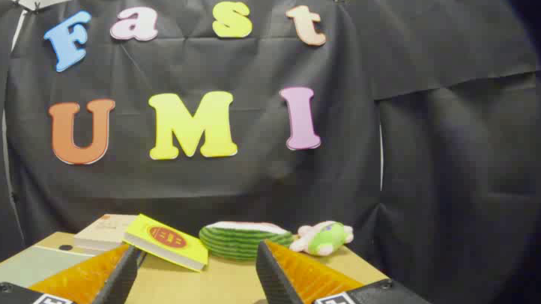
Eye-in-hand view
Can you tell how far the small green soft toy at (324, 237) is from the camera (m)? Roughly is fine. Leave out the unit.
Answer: 0.68
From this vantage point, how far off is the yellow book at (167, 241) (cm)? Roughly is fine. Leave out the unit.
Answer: 63
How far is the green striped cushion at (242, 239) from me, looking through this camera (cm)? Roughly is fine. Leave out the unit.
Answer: 67
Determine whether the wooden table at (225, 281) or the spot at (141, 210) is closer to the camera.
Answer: wooden table at (225, 281)
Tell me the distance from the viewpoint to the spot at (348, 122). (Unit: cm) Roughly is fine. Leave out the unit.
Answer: 110
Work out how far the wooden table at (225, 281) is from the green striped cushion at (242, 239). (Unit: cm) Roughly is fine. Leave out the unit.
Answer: 15
